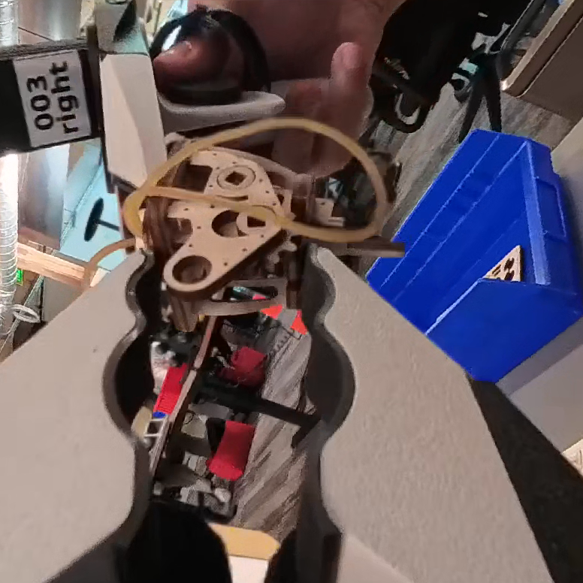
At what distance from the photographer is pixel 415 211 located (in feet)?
2.370

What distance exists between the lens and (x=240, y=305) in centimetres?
13.7

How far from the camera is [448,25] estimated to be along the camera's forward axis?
197.0 centimetres

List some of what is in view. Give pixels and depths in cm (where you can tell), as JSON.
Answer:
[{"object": "blue bin", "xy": [487, 246], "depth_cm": 73.0}, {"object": "yellow rubber band", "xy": [299, 129]}]

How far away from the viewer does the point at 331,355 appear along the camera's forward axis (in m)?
0.102
